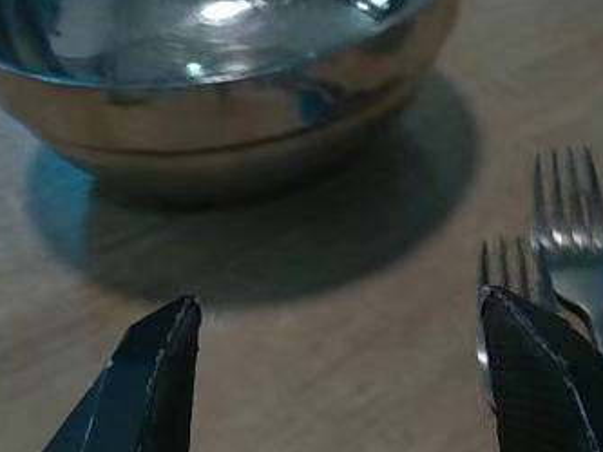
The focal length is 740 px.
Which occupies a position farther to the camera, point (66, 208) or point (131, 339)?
point (66, 208)

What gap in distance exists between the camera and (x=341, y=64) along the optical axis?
19.4 cm

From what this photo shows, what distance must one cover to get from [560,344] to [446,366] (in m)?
0.11

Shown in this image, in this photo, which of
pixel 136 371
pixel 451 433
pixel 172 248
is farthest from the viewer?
pixel 172 248

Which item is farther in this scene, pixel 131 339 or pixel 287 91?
pixel 287 91

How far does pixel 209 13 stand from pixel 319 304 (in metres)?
0.14

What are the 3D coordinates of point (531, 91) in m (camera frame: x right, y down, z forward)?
(0.084, -0.050, 0.276)

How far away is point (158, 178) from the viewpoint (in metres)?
0.22

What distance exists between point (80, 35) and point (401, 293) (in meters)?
0.16

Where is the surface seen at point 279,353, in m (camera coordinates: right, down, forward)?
(-0.006, 0.035, 0.202)

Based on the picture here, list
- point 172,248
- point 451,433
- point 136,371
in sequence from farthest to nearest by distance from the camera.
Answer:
point 172,248 > point 451,433 > point 136,371

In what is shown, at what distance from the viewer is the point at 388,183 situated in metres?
0.25

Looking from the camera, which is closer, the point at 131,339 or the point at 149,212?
the point at 131,339

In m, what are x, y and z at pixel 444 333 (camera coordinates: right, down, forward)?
(0.039, 0.029, 0.203)

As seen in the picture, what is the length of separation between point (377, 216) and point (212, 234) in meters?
0.05

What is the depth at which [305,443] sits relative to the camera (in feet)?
0.60

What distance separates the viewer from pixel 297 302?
0.21 meters

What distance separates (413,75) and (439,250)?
0.173ft

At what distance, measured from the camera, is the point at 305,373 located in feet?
0.65

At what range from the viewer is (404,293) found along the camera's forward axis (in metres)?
0.21

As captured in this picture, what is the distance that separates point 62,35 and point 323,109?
0.411 ft

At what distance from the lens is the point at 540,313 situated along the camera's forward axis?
0.10 meters

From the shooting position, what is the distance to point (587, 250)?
0.22 metres
